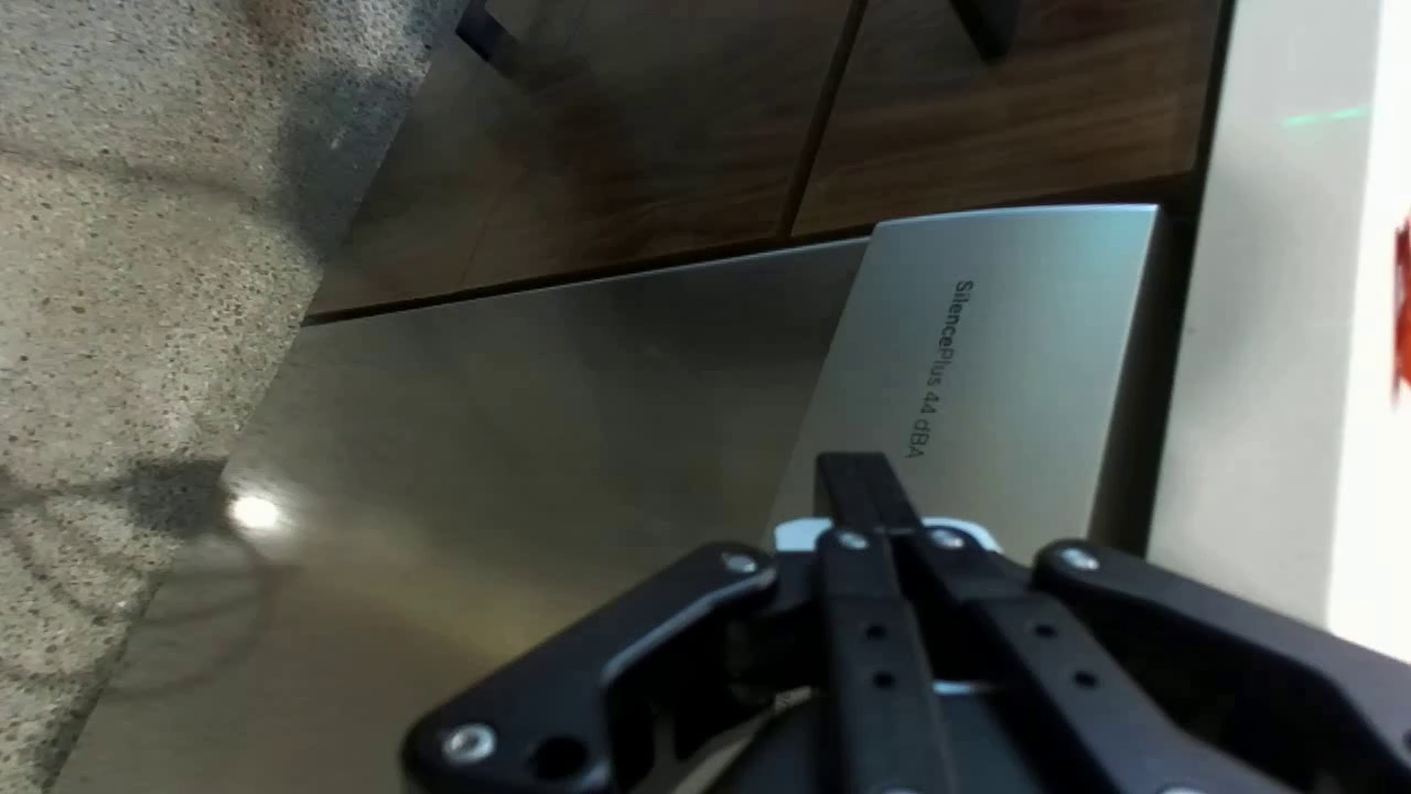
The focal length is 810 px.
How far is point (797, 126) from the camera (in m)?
0.368
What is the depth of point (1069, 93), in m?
0.275
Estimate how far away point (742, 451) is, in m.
0.289
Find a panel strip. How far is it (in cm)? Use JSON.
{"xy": [1024, 341], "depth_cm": 23.2}
